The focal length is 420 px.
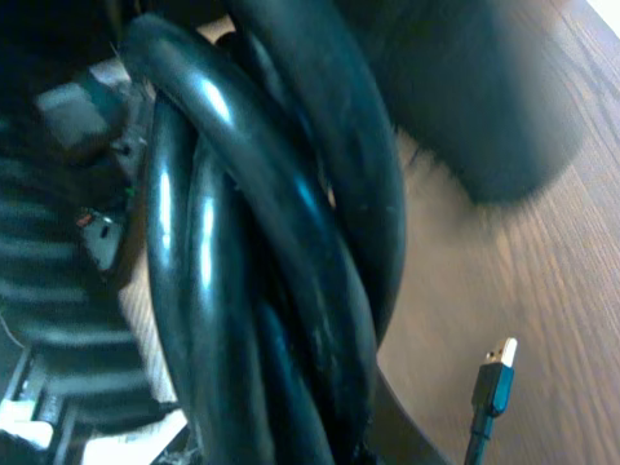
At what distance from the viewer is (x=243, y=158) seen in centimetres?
6.3

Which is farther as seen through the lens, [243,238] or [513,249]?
[513,249]

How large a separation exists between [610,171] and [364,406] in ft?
1.988

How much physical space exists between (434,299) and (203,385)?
384 mm

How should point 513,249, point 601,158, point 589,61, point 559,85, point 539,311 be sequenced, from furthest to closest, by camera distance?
point 589,61, point 559,85, point 601,158, point 513,249, point 539,311

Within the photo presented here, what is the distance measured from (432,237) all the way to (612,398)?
210 mm

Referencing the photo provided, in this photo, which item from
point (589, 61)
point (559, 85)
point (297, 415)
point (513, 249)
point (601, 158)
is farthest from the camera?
point (589, 61)

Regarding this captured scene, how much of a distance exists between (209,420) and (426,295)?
0.383m

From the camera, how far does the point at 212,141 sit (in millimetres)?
65

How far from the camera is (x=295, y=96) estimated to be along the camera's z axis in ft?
0.211

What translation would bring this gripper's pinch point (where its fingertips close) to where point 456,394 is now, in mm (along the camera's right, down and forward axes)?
(131, 106, 273)

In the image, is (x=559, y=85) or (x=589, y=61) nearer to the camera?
(x=559, y=85)

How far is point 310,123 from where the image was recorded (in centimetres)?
6.5

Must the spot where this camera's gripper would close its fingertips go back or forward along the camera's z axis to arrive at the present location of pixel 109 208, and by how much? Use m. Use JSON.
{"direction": "forward", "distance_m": 0.334}

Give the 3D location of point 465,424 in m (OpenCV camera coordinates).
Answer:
(0.129, 0.159, 0.353)

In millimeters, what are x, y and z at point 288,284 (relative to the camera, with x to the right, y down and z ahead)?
(-4, 8, 67)

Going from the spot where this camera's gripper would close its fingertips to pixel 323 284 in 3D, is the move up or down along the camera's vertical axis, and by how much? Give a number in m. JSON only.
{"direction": "up", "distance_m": 0.026}

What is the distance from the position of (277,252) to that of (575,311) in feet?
1.469

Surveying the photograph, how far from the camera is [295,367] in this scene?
0.066 metres

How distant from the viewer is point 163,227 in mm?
72

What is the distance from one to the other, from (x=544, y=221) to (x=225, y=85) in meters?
0.504

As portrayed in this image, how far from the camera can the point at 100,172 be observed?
42.4 centimetres

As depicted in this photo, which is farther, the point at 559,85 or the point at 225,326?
the point at 559,85

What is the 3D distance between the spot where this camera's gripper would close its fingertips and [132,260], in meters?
0.377

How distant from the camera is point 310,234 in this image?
65 millimetres

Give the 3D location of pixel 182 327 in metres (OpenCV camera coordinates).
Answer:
(-0.022, 0.016, 0.070)

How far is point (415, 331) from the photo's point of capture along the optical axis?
398mm
